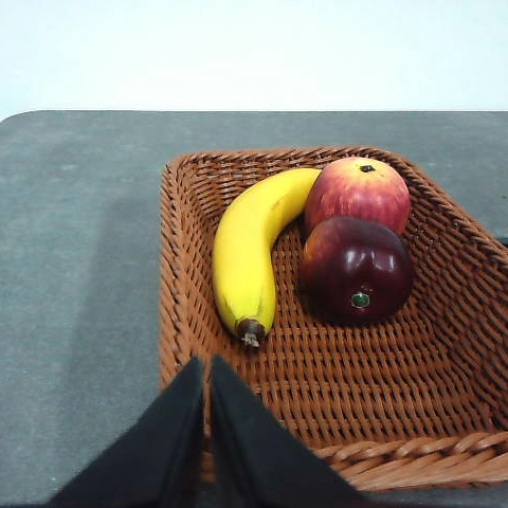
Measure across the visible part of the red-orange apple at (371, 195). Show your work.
Real size ≈ 6.7 cm
Edge pixels: (308, 195), (409, 195)
Size in pixels = 409 - 308 = 101 px
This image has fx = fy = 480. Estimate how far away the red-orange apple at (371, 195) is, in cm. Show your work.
Depth = focal length × real size / size in pixels = 480 × 6.7 / 101 = 31.8 cm
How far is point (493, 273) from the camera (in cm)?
26.6
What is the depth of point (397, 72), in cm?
67.9
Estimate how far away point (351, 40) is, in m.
0.654
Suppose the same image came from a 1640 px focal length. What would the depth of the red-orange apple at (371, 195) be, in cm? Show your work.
Depth = focal length × real size / size in pixels = 1640 × 6.7 / 101 = 108.8 cm
